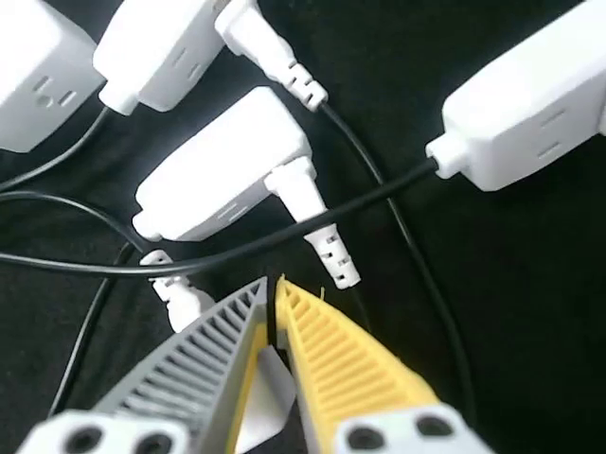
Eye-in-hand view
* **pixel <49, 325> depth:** 15 centimetres
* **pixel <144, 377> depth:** 9 centimetres
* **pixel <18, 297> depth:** 15 centimetres
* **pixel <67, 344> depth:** 15 centimetres
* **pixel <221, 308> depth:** 11 centimetres
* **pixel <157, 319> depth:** 14 centimetres
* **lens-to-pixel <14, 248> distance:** 16 centimetres
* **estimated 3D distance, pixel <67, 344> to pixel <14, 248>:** 4 centimetres
